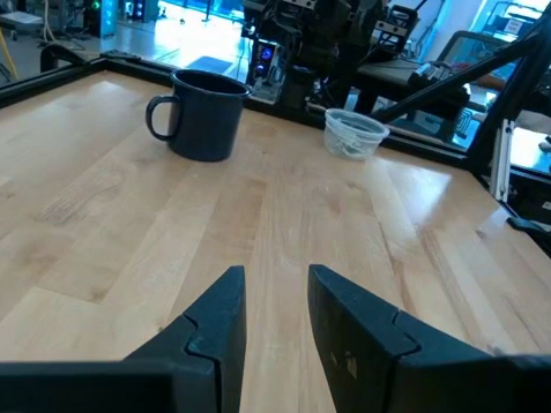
Horizontal alignment with the black handled mug requires moving which way, left or right?
Options: right | left
left
Need depth of the black handled mug from the camera.
Options: 0.900 metres | 0.431 metres
0.431 metres
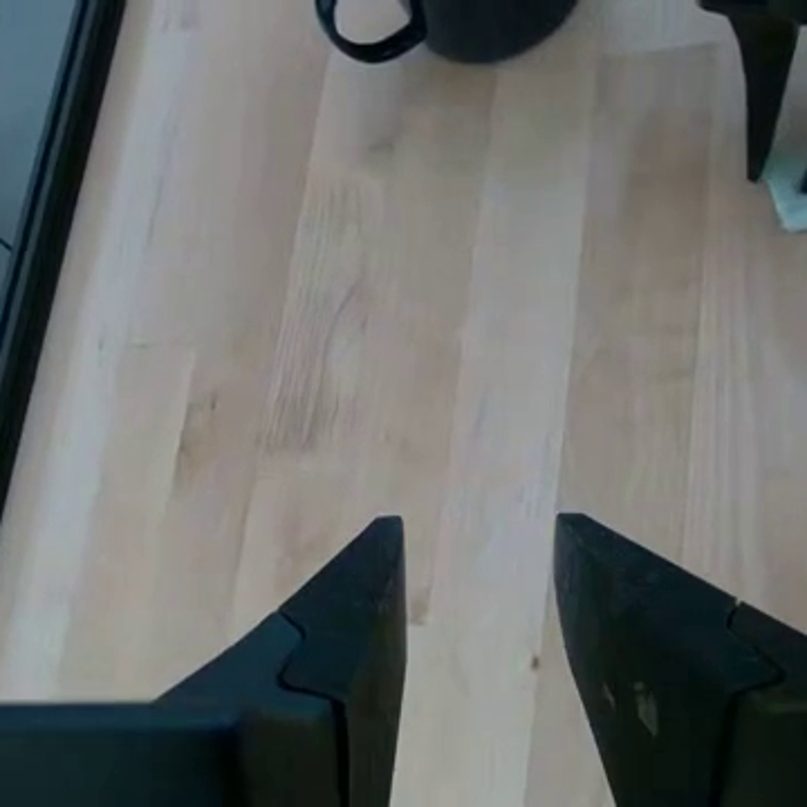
Horizontal alignment with the black handled mug requires moving which way, left or right?
Options: right | left
right
Need depth of the black handled mug from the camera.
Options: 0.323 metres | 0.072 metres | 0.152 metres | 0.034 metres
0.323 metres
